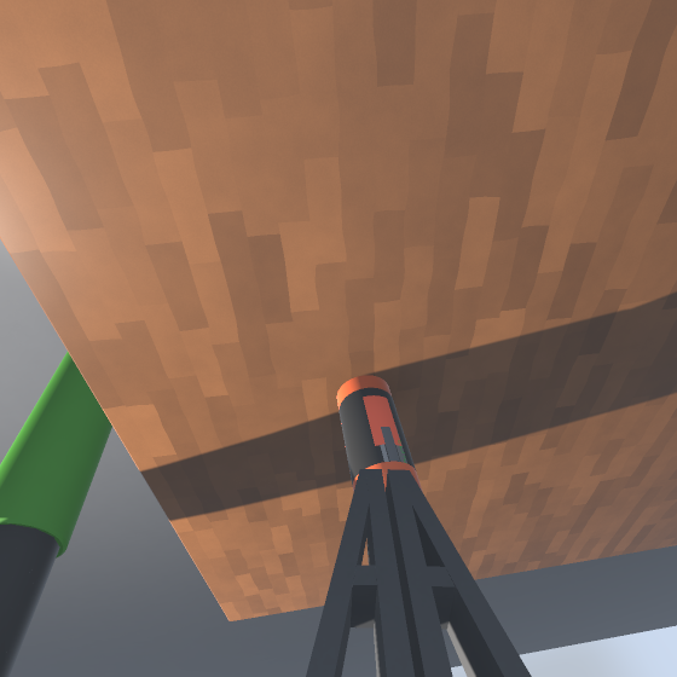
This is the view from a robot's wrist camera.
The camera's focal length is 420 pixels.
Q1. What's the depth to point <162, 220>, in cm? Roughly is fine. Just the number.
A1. 25

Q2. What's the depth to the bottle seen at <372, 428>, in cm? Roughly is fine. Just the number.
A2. 31

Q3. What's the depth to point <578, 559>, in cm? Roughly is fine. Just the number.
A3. 67

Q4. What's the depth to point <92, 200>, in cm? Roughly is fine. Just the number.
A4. 24

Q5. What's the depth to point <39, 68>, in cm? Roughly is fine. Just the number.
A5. 20

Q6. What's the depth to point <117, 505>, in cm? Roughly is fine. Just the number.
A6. 163

